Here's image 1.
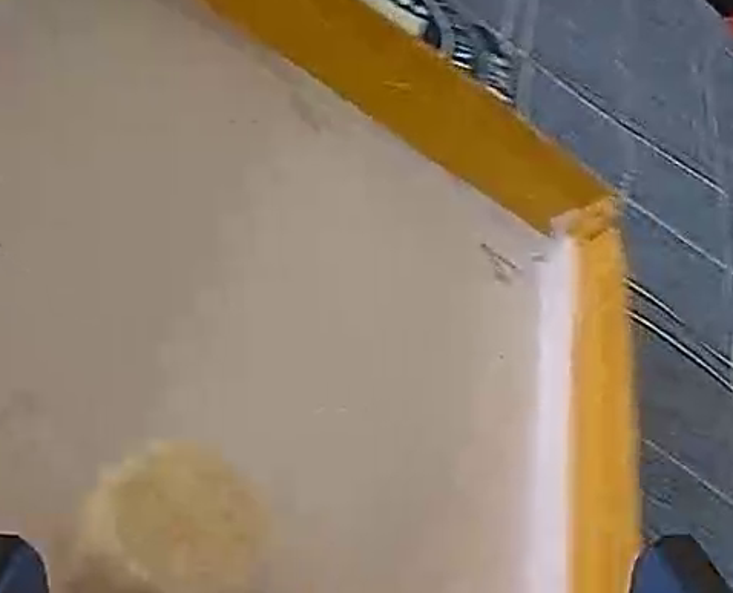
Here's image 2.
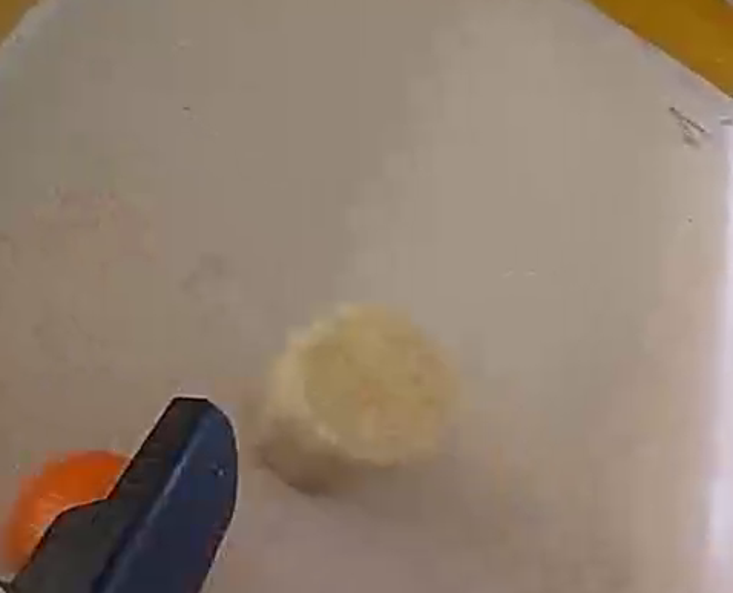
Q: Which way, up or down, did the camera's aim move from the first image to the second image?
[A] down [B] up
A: A
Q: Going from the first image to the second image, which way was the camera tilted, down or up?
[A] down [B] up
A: A
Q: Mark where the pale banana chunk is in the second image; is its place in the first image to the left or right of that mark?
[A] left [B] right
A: A
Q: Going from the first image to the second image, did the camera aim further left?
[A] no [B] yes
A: B
